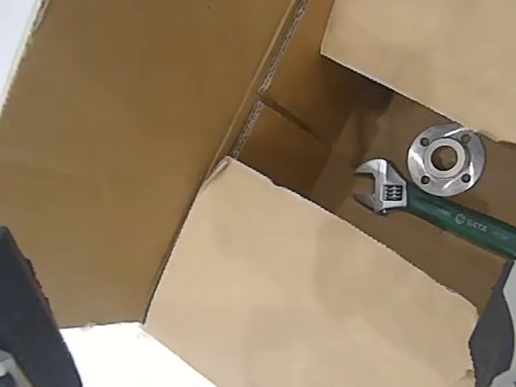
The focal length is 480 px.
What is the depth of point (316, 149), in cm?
39.1
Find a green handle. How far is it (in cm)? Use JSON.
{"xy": [488, 233], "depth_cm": 34.0}
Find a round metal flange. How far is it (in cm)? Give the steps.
Pixel: (449, 156)
Opposite edges: (407, 159), (484, 159)
Apparent size = 484 - 407 = 77 px
True size ≈ 5.6 cm
Distance from the camera = focal length × true size / apparent size = 480 × 5.6 / 77 = 34.9 cm
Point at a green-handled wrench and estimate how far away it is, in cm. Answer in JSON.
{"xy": [391, 189], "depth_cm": 37.3}
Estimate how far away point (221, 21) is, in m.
0.24
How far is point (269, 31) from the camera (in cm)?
26.9
